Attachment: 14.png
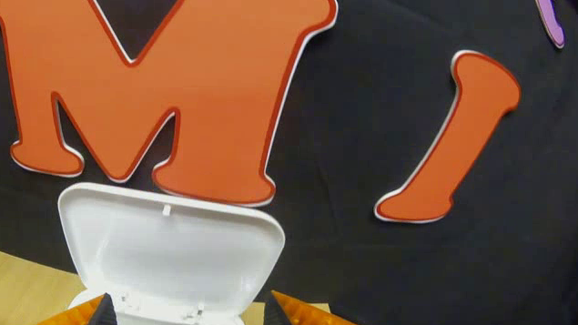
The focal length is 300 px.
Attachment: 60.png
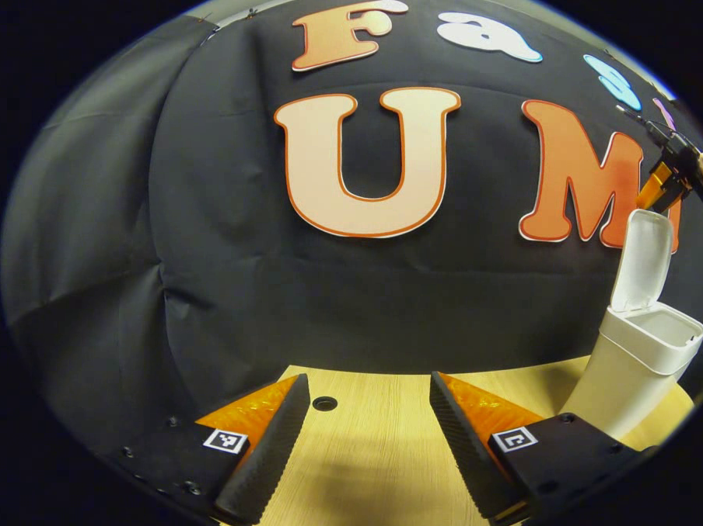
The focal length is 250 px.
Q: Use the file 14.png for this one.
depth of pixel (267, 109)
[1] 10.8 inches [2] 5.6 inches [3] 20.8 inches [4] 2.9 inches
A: [1] 10.8 inches
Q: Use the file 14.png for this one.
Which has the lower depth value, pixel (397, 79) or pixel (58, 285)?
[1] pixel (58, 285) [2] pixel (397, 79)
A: [2] pixel (397, 79)
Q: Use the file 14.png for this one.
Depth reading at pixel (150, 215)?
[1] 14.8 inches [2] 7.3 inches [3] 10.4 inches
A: [2] 7.3 inches
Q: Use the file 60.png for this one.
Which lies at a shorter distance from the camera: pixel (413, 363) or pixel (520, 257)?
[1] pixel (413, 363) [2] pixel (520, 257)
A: [2] pixel (520, 257)
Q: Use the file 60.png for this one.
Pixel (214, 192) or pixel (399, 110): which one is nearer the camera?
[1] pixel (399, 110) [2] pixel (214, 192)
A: [1] pixel (399, 110)
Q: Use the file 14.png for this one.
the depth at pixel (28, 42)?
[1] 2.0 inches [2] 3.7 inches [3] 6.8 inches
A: [3] 6.8 inches
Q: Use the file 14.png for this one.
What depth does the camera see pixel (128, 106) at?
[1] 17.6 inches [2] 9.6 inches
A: [2] 9.6 inches
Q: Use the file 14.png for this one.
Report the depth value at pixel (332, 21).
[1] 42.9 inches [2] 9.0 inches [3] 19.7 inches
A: [2] 9.0 inches
